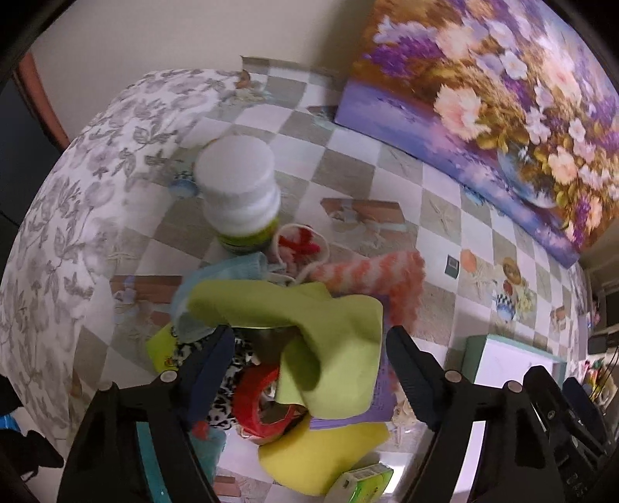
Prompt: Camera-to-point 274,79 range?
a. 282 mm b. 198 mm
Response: a

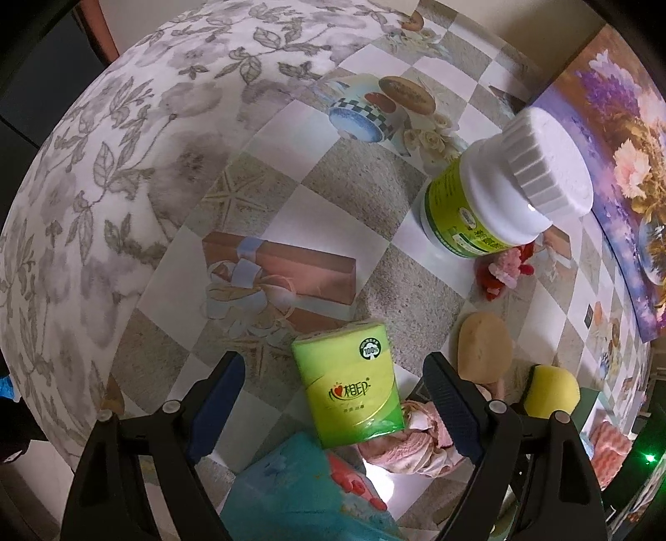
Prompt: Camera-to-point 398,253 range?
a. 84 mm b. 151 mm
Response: b

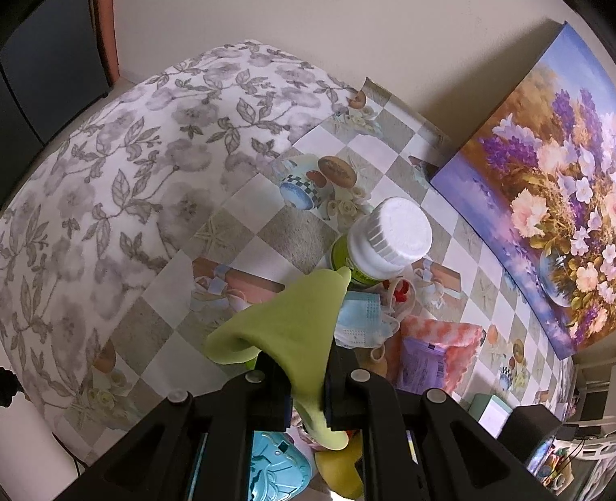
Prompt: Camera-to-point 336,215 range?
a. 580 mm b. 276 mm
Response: b

